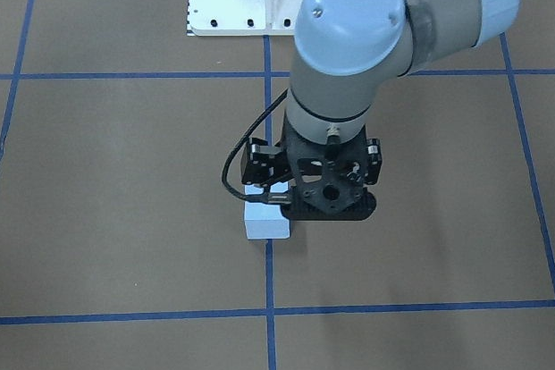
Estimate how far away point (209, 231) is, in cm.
88.1
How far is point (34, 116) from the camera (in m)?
0.936
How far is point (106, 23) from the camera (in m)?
1.021
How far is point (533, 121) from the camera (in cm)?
98.4
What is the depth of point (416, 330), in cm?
83.8
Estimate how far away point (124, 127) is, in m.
0.946
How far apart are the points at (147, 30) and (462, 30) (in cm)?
68.3
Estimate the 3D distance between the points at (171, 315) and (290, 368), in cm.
17.6
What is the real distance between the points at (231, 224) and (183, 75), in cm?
27.7
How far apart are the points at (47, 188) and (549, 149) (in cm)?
76.0
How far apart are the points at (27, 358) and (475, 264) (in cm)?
61.7
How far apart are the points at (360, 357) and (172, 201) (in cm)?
34.8
